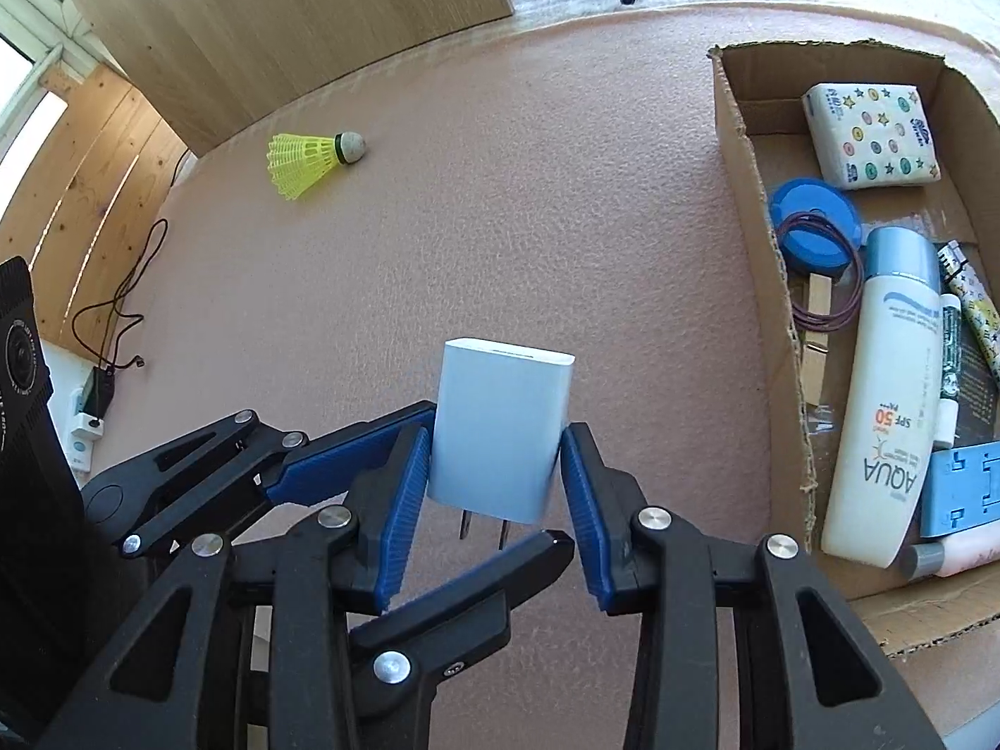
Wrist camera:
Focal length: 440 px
[INFO] line length the white plug charger at x=502, y=418 to the pink mat at x=491, y=187: 191 mm.
[INFO] farther one between the white plug charger at x=502, y=418 and the pink mat at x=491, y=187: The pink mat.
[INFO] depth order the yellow shuttlecock at x=311, y=161 vs the blue tape roll at x=814, y=228 - farther: The yellow shuttlecock.
[INFO] the white plug charger at x=502, y=418 width, estimated: 34 mm.
[INFO] distance from the yellow shuttlecock at x=311, y=161 to the blue tape roll at x=814, y=228: 353 mm.
